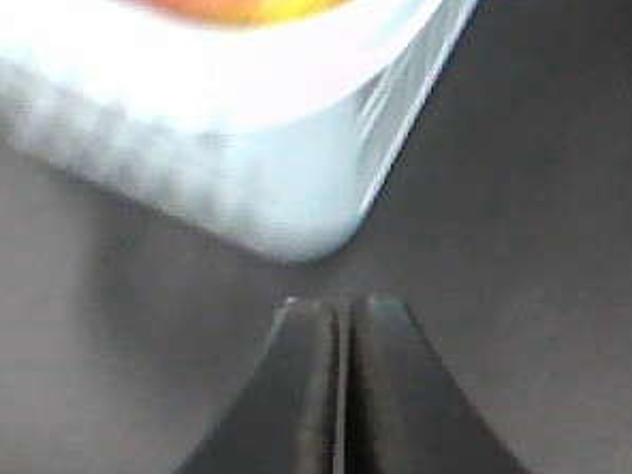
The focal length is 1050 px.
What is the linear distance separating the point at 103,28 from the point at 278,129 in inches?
2.16

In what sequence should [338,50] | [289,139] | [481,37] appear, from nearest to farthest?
[338,50] < [289,139] < [481,37]

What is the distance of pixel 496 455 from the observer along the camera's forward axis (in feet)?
0.287

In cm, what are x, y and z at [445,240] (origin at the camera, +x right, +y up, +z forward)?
(4.4, -0.1, 37.0)

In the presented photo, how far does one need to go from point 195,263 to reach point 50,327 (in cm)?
5.2

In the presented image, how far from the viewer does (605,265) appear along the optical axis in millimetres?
363

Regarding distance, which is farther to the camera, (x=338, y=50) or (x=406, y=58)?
(x=406, y=58)

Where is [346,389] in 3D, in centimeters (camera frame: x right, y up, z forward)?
(0.3, -1.5, 10.6)

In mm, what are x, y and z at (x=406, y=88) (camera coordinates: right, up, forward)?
(28, 47, 334)

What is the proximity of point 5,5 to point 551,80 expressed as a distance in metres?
0.214

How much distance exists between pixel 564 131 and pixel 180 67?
7.43 inches

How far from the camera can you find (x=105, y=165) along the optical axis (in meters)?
0.390

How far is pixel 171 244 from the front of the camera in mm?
378

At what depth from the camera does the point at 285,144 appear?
11.24 inches

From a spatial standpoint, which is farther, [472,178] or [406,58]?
[472,178]

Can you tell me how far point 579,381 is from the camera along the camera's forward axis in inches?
13.74

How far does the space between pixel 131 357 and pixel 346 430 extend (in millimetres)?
262

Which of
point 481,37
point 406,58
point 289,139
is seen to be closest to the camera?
point 289,139

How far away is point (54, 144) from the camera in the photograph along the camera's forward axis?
1.301ft

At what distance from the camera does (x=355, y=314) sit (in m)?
0.117

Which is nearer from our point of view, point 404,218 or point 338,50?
point 338,50

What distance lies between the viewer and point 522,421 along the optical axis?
13.61 inches

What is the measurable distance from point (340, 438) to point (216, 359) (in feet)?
0.818
